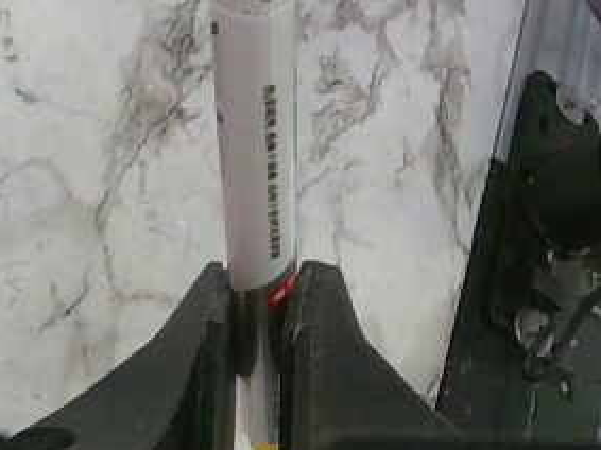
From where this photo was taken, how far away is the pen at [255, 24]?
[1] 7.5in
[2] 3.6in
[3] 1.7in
[2]
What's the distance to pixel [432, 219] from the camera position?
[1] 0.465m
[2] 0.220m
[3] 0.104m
[1]
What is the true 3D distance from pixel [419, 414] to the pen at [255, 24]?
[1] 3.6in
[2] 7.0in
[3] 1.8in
[3]
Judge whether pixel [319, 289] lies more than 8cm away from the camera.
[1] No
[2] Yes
[2]
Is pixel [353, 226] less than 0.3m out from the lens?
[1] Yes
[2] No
[2]
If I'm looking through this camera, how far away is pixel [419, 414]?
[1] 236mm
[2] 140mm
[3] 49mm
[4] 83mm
[4]
